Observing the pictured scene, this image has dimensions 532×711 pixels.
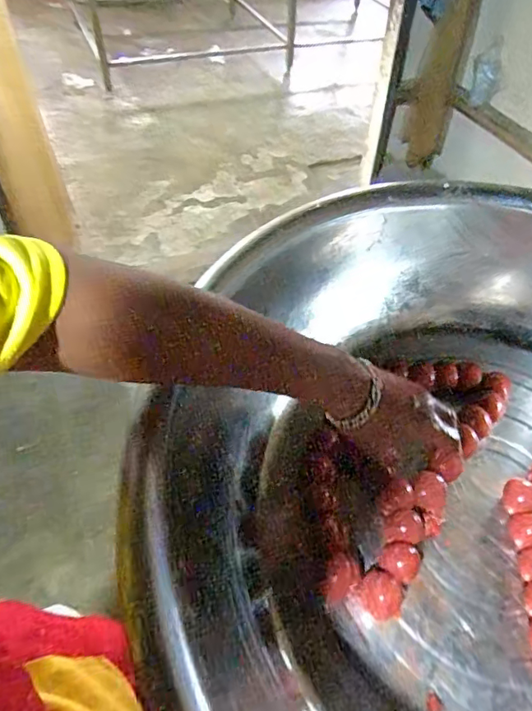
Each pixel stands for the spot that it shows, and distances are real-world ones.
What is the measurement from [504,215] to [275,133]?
1842 mm

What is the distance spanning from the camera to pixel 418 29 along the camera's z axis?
4.501 ft

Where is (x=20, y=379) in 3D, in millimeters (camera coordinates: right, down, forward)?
(-609, 43, 1411)

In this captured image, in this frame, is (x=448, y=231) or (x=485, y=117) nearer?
(x=448, y=231)

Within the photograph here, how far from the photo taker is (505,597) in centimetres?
50.3

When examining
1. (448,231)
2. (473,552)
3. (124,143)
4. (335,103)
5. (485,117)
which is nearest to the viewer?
(473,552)

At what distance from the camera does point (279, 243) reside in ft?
1.780

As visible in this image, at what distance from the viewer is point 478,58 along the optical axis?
53.69 inches

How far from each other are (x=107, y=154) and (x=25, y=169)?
94.0 cm

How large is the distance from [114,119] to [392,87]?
1.398 metres

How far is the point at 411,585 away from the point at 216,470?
0.701 ft

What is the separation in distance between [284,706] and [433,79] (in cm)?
168.5

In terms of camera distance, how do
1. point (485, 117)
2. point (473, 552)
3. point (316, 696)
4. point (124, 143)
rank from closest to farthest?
point (316, 696) < point (473, 552) < point (485, 117) < point (124, 143)

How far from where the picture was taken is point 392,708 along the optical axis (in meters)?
0.461

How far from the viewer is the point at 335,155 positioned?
216.4cm

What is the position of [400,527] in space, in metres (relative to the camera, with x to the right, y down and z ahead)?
(0.133, 0.160, 0.518)

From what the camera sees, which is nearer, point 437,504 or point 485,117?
point 437,504

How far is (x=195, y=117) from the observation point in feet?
7.878

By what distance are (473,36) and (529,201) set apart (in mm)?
1137

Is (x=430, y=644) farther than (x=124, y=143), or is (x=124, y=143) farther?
(x=124, y=143)

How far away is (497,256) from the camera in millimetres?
628

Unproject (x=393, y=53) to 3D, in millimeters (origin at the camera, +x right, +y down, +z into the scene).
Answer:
(372, -885, 1349)

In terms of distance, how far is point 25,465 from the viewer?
1383 mm
